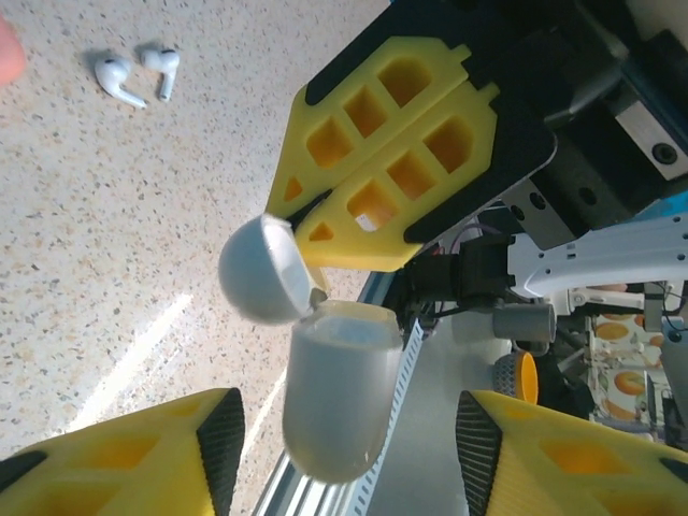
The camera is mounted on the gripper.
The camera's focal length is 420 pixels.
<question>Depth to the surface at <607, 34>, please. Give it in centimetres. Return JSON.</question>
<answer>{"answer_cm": 9}</answer>
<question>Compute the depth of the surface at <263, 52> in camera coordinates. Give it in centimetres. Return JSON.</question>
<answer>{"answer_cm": 36}</answer>
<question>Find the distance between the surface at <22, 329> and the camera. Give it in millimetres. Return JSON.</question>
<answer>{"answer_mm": 203}</answer>
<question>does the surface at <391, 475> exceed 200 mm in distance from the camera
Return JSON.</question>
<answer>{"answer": true}</answer>
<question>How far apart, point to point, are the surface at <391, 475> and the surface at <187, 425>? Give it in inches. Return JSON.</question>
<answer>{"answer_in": 20}</answer>
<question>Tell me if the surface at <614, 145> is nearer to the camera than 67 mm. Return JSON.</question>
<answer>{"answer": false}</answer>
